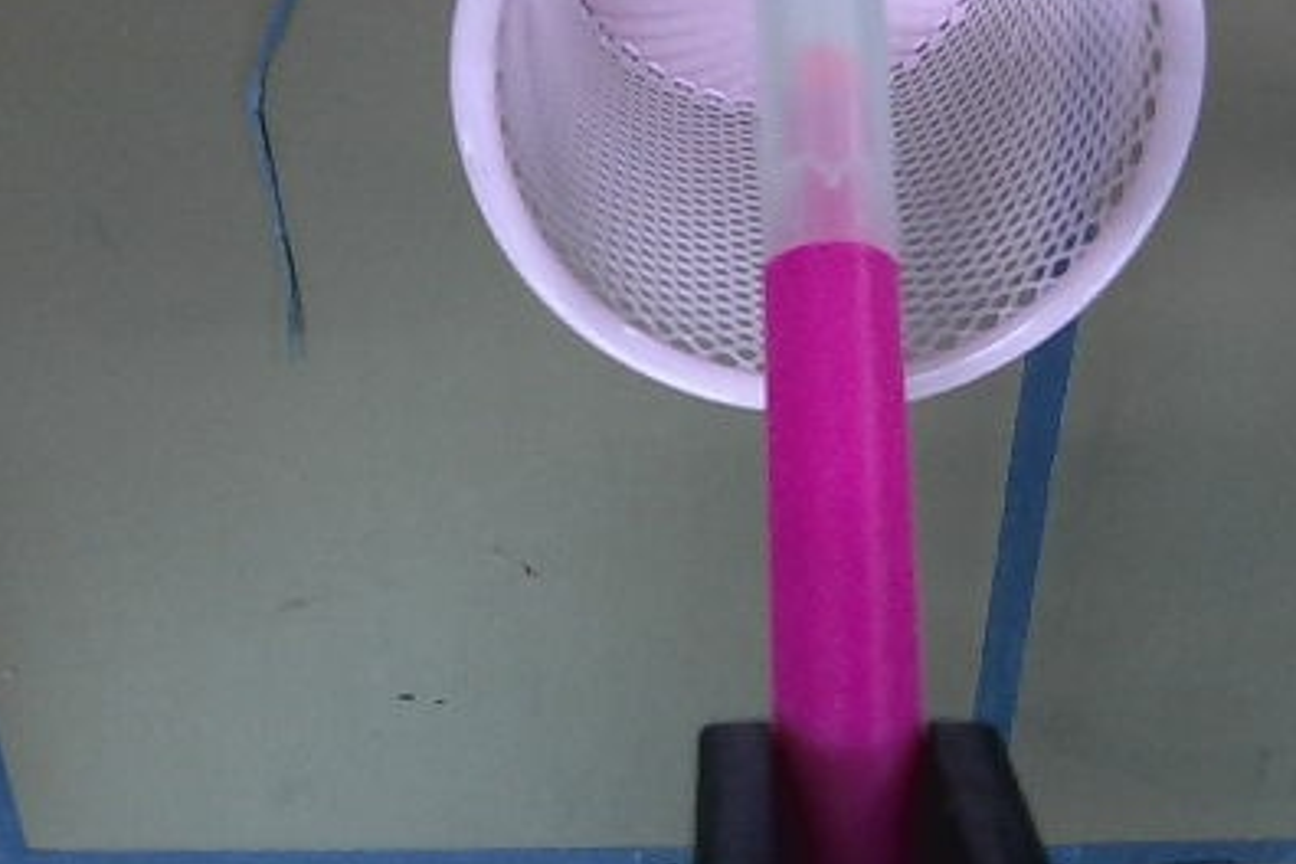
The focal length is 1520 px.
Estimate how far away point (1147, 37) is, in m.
0.189
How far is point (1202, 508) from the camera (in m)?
0.338
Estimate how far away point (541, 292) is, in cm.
19.0
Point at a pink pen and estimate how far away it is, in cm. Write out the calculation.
Position in the image: (839, 436)
Edges: (772, 511), (915, 502)
Span in the image = sqrt((915 - 772)**2 + (511 - 502)**2) = 143 px
Actual span ~ 1.5 cm
Distance from the camera = focal length * actual span / span in the image = 1520 * 1.5 / 143 = 15.9 cm
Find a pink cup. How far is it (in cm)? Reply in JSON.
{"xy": [1078, 139], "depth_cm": 21.1}
